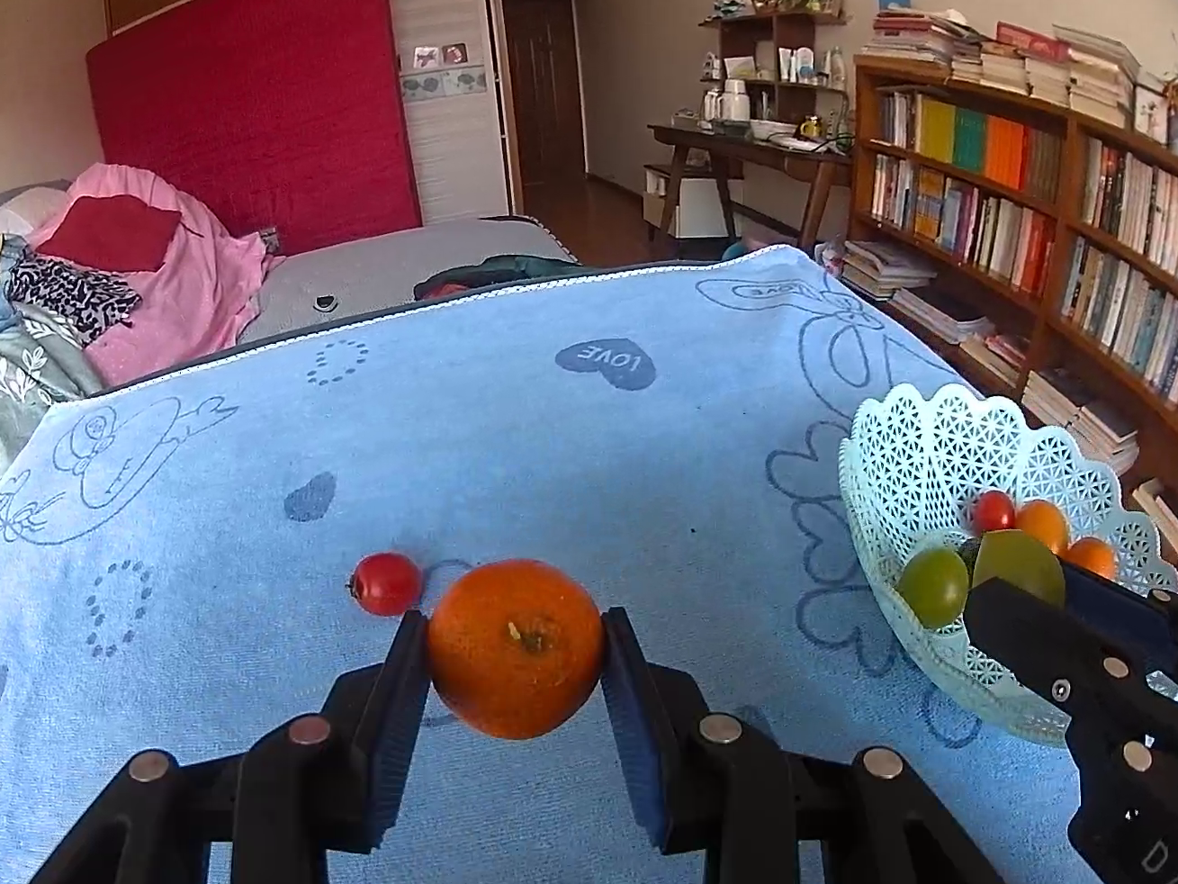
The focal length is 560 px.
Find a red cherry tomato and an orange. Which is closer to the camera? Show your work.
Red cherry tomato: pixel (386, 582), depth ≈ 22.8 cm
Orange: pixel (517, 650), depth ≈ 10.2 cm
Comparison: 10.2 < 22.8
Closer to the camera: orange
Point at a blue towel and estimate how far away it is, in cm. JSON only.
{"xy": [431, 429], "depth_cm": 33.6}
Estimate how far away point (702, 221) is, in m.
2.57
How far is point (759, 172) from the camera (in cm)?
223.5
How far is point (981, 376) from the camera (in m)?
1.09
